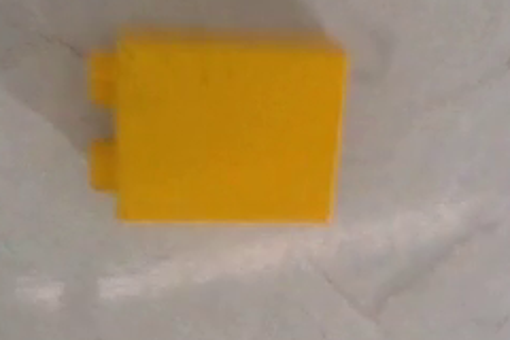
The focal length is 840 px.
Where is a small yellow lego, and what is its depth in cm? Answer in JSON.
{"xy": [219, 130], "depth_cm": 14.1}
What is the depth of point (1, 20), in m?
0.144
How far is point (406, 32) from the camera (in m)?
0.155
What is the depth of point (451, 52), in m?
0.158
